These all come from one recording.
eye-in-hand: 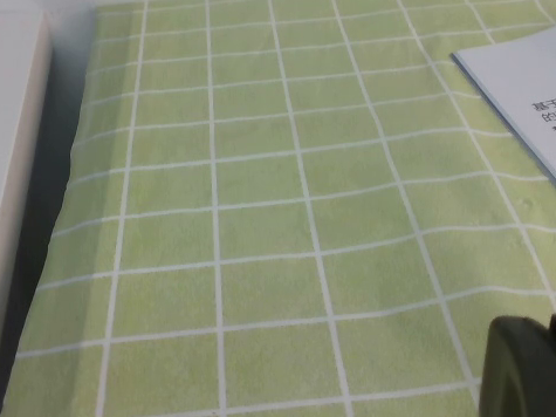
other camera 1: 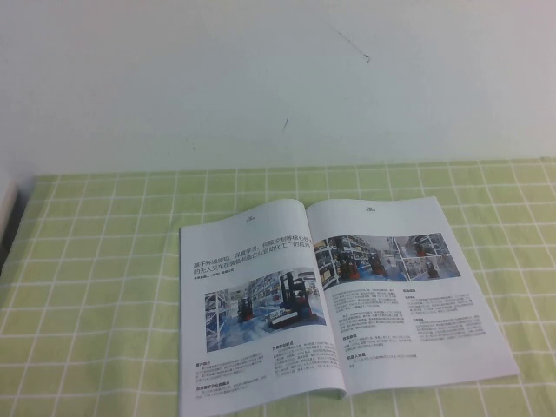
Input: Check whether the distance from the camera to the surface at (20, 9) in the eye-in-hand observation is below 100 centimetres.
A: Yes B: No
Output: A
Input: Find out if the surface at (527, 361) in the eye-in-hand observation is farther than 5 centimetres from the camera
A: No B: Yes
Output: B
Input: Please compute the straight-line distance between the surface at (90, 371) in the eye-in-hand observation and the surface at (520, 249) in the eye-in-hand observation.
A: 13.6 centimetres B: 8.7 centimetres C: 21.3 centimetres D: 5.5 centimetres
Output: C
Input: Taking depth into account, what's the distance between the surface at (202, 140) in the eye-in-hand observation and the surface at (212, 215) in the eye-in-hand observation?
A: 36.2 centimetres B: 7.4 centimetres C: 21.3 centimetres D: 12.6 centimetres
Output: B
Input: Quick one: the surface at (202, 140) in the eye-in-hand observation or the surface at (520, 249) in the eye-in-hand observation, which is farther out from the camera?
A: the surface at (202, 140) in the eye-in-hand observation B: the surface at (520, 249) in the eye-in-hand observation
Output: A
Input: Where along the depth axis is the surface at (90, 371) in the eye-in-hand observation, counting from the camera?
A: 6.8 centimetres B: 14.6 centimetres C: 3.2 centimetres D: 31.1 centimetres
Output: D
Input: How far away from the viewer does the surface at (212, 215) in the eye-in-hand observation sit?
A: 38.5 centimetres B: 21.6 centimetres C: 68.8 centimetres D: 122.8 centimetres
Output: A
